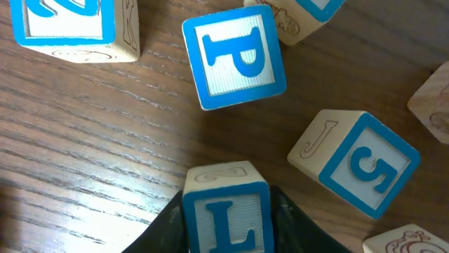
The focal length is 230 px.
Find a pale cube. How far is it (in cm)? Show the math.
Position in the image: (226, 208)
Edges: (185, 212), (269, 205)
Span in the image = sqrt((269 - 185)**2 + (212 - 205)**2) = 84 px
Physical span ~ 2.9 cm
Distance from the camera = focal length * physical span / span in the image = 230 * 2.9 / 84 = 7.9 cm
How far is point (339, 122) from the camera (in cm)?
8.8
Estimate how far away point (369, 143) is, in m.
0.08
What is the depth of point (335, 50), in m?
0.11
